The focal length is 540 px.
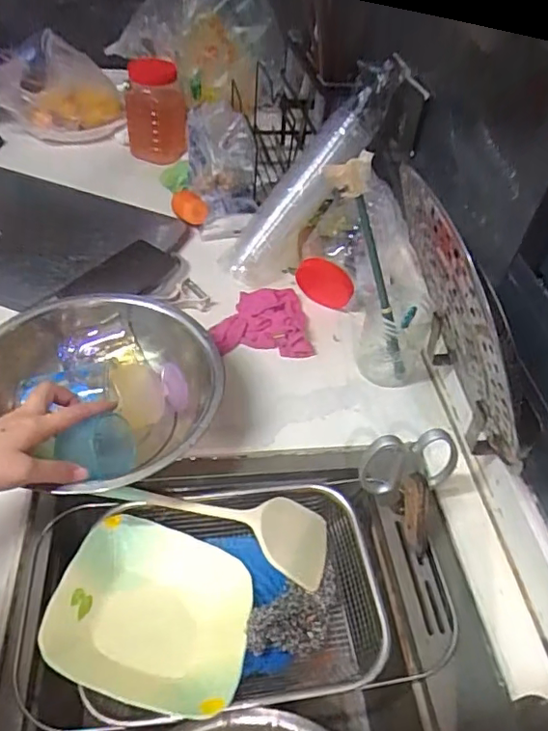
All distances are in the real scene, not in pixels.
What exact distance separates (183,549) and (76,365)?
24.6 centimetres

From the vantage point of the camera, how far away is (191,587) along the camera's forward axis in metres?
0.58

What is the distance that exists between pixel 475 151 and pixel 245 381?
0.56 m

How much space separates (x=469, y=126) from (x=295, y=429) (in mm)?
577

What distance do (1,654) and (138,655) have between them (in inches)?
4.81

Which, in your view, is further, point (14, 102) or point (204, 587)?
point (14, 102)

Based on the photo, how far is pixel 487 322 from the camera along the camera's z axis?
0.41 m

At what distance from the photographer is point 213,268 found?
0.88 metres

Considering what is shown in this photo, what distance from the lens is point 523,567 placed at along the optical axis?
56.5 cm

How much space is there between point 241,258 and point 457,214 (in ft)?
1.16

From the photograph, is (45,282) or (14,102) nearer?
(45,282)

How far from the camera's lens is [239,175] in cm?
101.2

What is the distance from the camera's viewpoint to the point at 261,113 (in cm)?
129.1

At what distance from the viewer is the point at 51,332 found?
0.70 meters

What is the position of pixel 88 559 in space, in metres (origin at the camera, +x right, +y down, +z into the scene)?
(-0.186, 0.195, 0.544)

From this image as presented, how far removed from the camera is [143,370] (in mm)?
638

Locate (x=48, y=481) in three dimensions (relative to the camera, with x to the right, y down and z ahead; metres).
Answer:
(-0.205, 0.106, 0.495)

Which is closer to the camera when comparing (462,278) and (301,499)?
(462,278)

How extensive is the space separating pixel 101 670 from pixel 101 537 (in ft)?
0.43

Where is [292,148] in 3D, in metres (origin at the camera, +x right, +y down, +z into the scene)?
(0.043, -0.493, 1.234)

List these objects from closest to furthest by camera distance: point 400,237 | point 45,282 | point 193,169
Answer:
point 45,282 → point 400,237 → point 193,169

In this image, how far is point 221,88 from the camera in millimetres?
1223

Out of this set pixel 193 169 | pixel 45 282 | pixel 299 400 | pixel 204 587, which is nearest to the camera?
pixel 204 587
